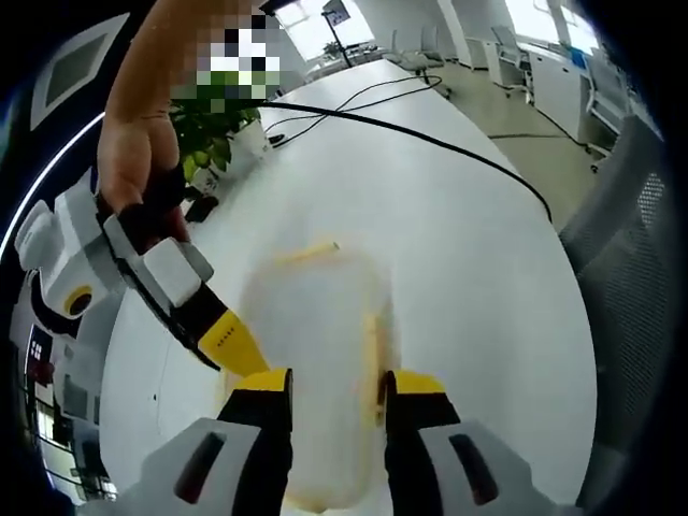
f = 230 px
The point at (354, 356) — depth?
a. 37.5 cm b. 18.7 cm c. 26.5 cm d. 13.2 cm

b

Depth reading at the point at (517, 318)?
a. 9.1 cm b. 22.6 cm c. 14.3 cm

c

So how far away from us is the point at (498, 404) in this picture?
a. 8.2 cm b. 11.6 cm c. 5.8 cm

b

